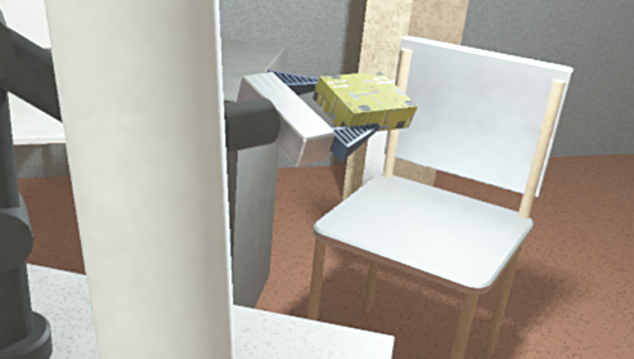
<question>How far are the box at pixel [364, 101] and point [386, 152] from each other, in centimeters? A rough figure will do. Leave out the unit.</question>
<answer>130</answer>
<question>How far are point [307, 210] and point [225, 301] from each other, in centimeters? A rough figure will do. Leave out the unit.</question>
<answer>251</answer>
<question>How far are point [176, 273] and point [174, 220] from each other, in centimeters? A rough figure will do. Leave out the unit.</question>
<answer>3</answer>
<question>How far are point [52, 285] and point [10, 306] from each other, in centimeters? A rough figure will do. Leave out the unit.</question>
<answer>18</answer>
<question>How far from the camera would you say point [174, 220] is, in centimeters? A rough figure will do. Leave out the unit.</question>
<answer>31</answer>
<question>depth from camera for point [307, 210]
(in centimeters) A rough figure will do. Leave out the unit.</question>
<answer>287</answer>
